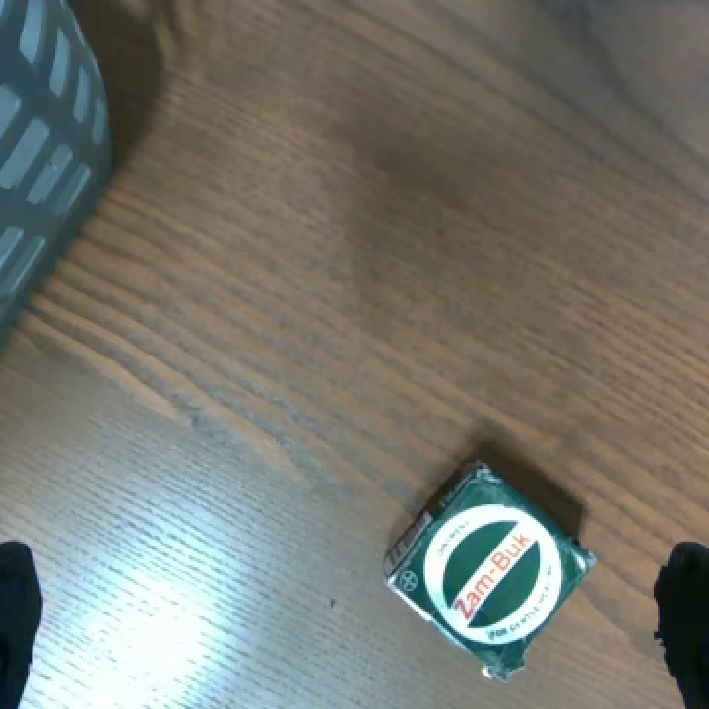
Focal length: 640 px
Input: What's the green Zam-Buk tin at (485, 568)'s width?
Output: 6.5 centimetres
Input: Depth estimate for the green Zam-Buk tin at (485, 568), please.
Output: 26.1 centimetres
